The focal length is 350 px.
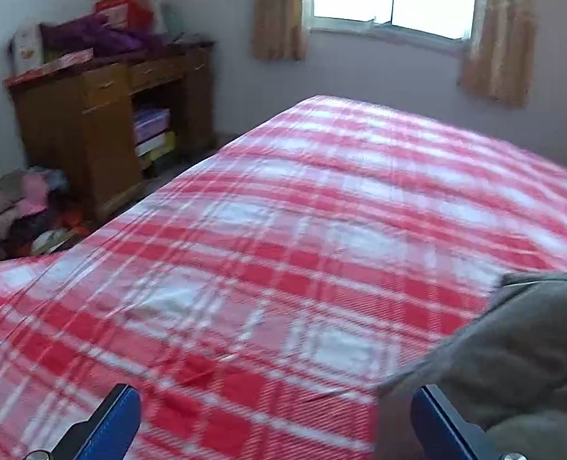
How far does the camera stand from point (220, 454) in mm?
189

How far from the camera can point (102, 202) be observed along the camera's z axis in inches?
55.78

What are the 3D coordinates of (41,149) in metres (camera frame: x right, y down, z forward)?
(-1.123, -0.433, 1.319)

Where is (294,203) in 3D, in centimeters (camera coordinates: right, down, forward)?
(1.5, -3.7, 47.8)

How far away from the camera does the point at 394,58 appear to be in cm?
175.6

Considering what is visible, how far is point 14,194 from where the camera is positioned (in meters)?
1.12

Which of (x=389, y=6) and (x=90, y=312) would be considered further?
(x=389, y=6)

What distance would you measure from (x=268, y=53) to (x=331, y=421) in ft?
6.66

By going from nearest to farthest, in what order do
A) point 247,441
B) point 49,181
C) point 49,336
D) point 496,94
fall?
point 247,441
point 49,336
point 49,181
point 496,94

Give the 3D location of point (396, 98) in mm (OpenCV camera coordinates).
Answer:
(650, -788, 1859)

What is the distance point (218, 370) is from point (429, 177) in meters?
0.55

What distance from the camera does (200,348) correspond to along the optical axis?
26.4 cm

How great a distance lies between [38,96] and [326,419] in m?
1.63

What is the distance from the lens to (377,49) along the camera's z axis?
1.76 m

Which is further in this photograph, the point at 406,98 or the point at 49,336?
the point at 406,98

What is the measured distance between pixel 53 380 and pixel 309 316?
0.764 feet

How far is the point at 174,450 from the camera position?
18.6 centimetres

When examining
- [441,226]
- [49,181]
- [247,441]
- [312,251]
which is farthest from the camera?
[49,181]

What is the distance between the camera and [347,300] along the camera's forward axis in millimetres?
323

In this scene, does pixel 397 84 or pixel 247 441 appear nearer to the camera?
pixel 247 441

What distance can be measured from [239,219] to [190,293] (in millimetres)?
143

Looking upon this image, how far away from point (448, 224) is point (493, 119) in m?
1.70

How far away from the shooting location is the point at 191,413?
0.696 ft
